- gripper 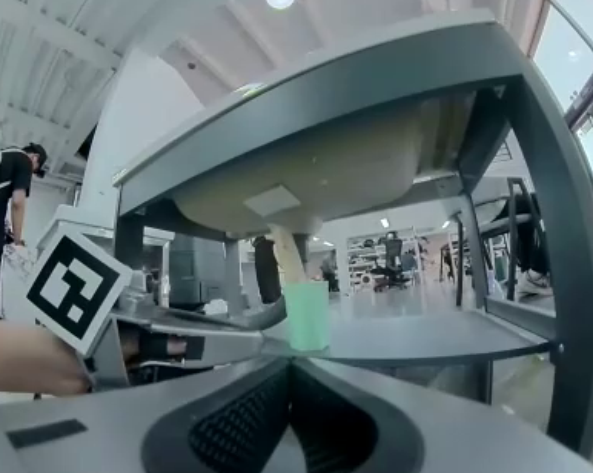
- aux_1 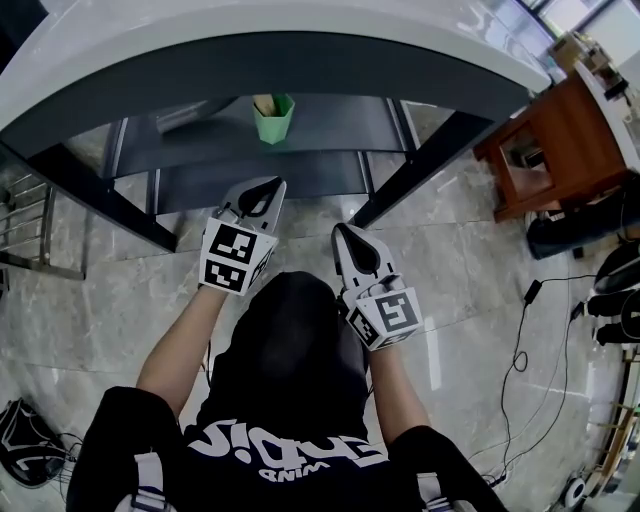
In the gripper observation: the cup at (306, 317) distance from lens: 30 centimeters
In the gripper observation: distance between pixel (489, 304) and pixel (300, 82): 48 centimeters
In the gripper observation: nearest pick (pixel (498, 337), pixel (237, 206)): Pixel (498, 337)
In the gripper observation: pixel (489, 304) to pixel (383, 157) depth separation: 6 centimeters
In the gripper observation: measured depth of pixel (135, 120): 166 centimeters
